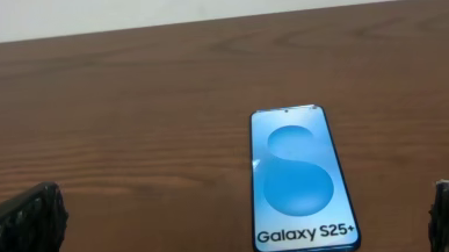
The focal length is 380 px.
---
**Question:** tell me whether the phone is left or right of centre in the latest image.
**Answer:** right

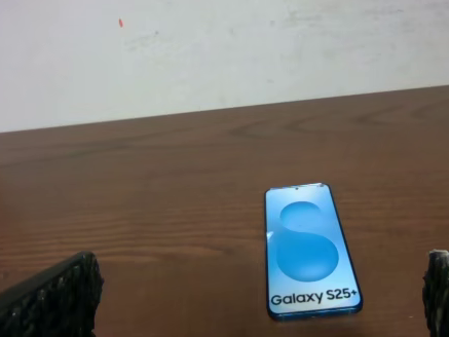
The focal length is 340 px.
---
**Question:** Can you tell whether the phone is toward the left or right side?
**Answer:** right

